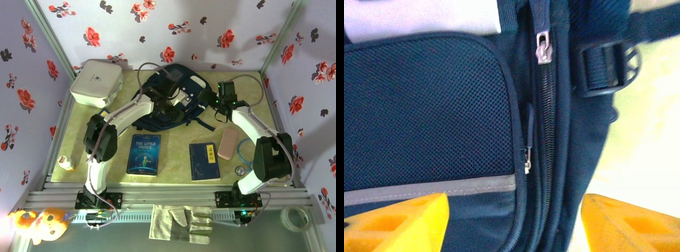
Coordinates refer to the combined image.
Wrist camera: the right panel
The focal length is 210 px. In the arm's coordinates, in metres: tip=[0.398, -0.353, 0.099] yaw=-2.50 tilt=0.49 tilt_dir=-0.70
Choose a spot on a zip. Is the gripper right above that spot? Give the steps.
Zip: at (546, 120)
Where the gripper would land: (520, 174)
Gap right in the picture ~ 0.015 m
Gap up in the picture ~ 0.032 m
Picture right, in the arm's axes = (cos(yaw), sin(yaw)) = (cos(-2.50), sin(-2.50)) = (-0.801, -0.598)
Picture up, in the arm's axes = (-sin(yaw), cos(yaw)) = (0.598, -0.801)
Move = gap right * picture right + gap up * picture up = 0.015 * (-0.801, -0.598) + 0.032 * (0.598, -0.801) = (0.007, -0.035) m
New position = tip + move = (0.398, -0.353) + (0.007, -0.035) = (0.405, -0.388) m
Distance to move = sqrt(0.007**2 + (-0.035)**2) = 0.036 m
Lined up (within 0.02 m)? 0.036 >= 0.02, so no
